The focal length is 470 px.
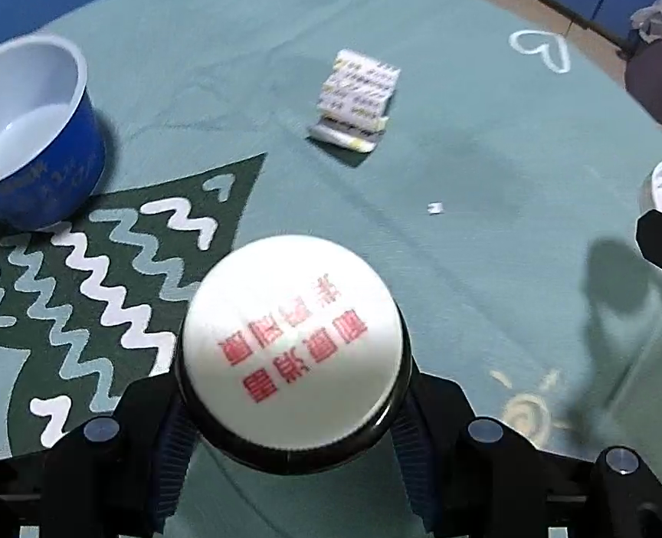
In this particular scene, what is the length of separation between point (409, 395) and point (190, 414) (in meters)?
0.043

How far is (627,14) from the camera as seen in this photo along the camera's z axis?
107.0cm

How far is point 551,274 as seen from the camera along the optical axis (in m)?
0.198

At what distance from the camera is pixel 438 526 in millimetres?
67

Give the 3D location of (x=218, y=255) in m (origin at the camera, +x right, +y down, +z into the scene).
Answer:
(-0.046, -0.005, 0.191)

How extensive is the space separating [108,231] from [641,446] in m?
0.258

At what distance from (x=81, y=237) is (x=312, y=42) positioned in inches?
6.40

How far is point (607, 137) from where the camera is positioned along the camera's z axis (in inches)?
9.25

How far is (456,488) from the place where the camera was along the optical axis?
7.0 centimetres

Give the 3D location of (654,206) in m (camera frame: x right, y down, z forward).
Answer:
(0.119, -0.020, 0.143)

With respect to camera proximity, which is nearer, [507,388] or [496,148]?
[507,388]

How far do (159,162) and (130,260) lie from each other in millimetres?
50

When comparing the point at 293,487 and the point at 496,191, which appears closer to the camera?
the point at 293,487

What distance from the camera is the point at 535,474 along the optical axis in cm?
6.8

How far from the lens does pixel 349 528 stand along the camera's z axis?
15.4 cm

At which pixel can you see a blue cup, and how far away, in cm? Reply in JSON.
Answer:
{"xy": [14, 132], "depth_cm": 19.8}

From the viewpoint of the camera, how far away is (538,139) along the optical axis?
0.229 meters

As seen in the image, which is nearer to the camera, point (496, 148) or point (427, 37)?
point (496, 148)

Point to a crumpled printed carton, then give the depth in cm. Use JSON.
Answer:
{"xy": [357, 97], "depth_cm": 20.2}
